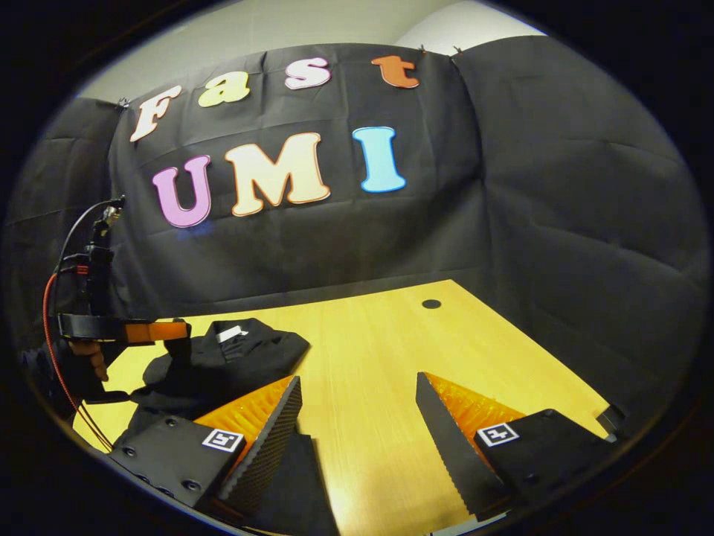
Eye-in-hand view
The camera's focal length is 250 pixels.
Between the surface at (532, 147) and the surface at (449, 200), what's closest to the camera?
Pretty sure it's the surface at (532, 147).
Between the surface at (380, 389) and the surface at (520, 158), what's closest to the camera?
Pretty sure it's the surface at (380, 389).
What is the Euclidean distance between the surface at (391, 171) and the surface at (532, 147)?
Around 534 mm, point to point.
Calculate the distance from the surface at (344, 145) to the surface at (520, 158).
Approximately 633 mm.
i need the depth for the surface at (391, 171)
Close to 830 mm.
